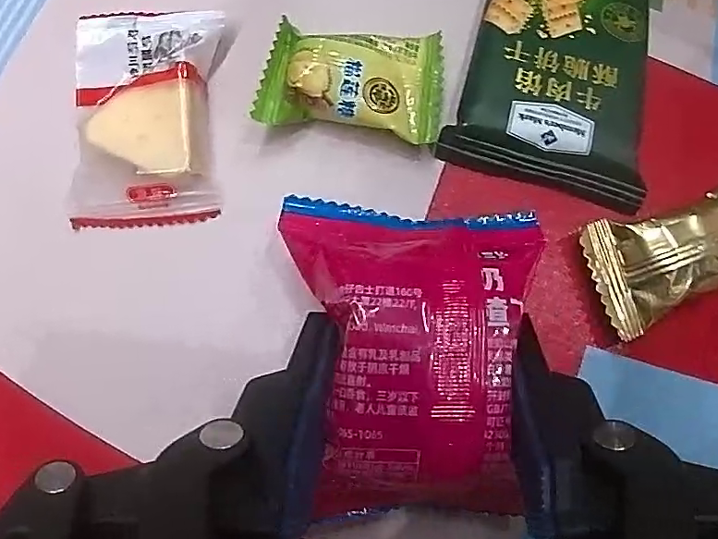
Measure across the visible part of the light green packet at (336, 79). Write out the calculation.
True size ≈ 4.5 cm
Edges: (264, 72), (443, 90)
Size in pixels = √((443 - 264)² + (90 - 72)²) = 180 px
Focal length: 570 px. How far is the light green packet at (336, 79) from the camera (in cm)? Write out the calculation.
Depth = focal length × true size / size in pixels = 570 × 4.5 / 180 = 14.2 cm
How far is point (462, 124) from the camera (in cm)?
13.5
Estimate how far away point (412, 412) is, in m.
0.09
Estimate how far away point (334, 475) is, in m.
0.10
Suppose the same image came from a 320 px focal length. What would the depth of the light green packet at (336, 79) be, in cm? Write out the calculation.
Depth = focal length × true size / size in pixels = 320 × 4.5 / 180 = 8.0 cm
